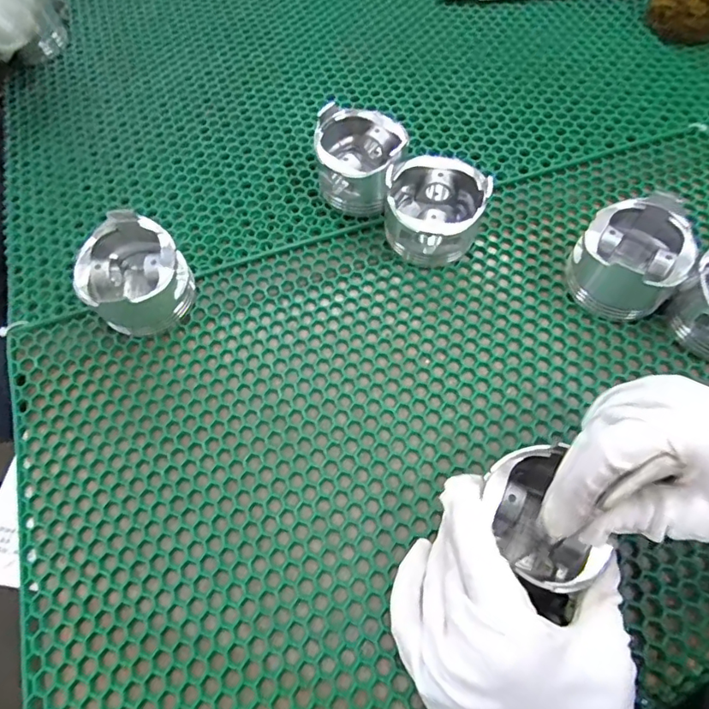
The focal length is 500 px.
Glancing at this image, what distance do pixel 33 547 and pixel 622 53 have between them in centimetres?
64.8

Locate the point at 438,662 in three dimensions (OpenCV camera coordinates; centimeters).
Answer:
(4.0, 14.6, 23.8)

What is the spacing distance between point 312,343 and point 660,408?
0.223 meters

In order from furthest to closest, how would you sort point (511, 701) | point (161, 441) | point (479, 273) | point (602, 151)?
point (602, 151) → point (479, 273) → point (161, 441) → point (511, 701)

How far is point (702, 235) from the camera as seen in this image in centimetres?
39.9

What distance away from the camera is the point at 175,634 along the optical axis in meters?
0.288

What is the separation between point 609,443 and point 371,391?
0.161 metres

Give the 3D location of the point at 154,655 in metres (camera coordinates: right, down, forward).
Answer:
(-0.114, 0.171, 0.284)

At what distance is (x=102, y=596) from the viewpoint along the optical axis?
298mm

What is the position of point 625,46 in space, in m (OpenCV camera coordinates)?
(0.268, -0.304, 0.492)

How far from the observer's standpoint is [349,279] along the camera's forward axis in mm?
391

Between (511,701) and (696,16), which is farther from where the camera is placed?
(696,16)

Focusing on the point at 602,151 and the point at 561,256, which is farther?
the point at 602,151

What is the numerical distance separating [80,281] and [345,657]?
11.42 inches

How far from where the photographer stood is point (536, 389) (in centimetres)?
34.7

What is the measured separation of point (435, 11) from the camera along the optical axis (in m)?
0.529

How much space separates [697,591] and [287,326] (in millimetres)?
304

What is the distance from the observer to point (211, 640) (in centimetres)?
28.6

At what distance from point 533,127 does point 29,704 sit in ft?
1.807

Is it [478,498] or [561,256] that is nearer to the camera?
[478,498]

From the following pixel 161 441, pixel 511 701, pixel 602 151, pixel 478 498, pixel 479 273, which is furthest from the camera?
pixel 602 151

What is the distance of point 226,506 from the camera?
319 millimetres

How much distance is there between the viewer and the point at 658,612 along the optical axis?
28.1cm
